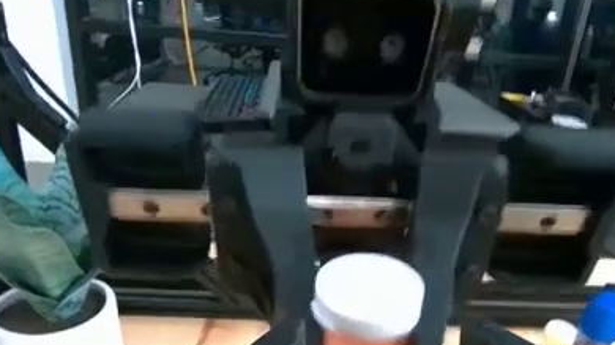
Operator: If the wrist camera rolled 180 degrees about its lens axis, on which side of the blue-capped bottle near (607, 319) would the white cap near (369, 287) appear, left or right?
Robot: right
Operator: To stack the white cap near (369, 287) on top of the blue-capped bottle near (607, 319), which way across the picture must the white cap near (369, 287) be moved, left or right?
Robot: right
